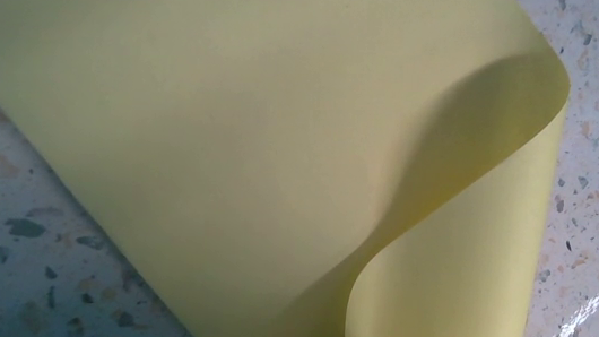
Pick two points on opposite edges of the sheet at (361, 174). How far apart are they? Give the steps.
Actual size ~ 10.6 cm
Edge pixels: (57, 174), (553, 174)
Size in pixels = 553 - 57 = 496 px
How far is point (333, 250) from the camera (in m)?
0.090
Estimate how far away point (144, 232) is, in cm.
7.6
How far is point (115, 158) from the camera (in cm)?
7.4
